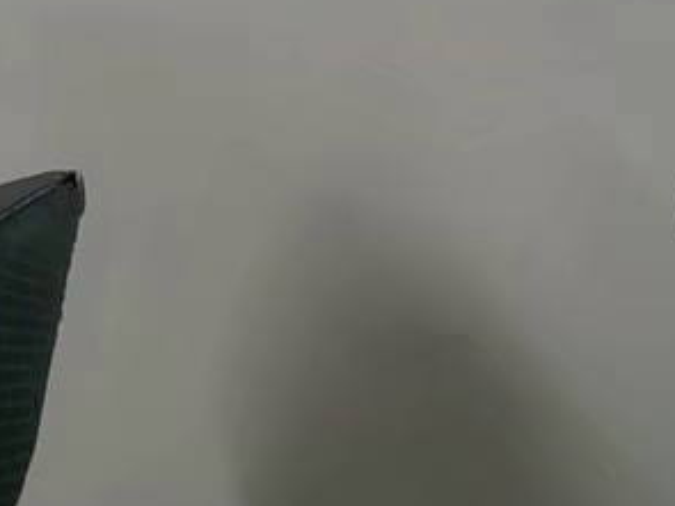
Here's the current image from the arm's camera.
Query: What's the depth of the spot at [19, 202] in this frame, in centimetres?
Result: 8.2 cm.
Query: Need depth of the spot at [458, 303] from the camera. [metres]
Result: 0.116 m.
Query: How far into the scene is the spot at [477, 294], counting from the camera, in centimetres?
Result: 11.6 cm.
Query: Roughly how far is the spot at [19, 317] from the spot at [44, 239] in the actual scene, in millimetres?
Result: 9 mm.
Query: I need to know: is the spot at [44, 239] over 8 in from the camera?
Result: Nope.
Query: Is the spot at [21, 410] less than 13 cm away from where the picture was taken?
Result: Yep.
